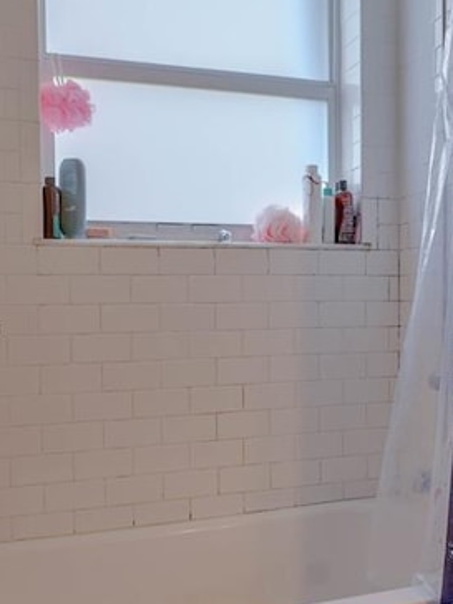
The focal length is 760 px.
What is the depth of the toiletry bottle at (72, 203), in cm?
210.2
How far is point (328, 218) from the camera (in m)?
2.375
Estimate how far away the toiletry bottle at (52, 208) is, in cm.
208.0
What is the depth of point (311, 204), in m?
2.359
